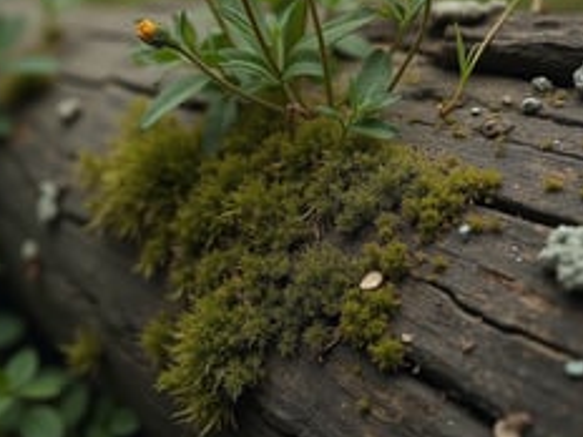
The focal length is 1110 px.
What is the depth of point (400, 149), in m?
0.284
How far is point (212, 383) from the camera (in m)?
0.270
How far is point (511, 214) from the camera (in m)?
0.263
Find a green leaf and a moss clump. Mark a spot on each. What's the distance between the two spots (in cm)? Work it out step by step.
Green leaf: at (174, 96), depth ≈ 29.3 cm
Moss clump: at (270, 247), depth ≈ 28.3 cm
Offset in the image plane ≈ 4.6 cm
Depth offset = 29.3 - 28.3 = 1.0 cm
Distance = sqrt(offset in the image plane^2 + depth offset^2) = sqrt(4.6^2 + 1.0^2) = 4.7 cm
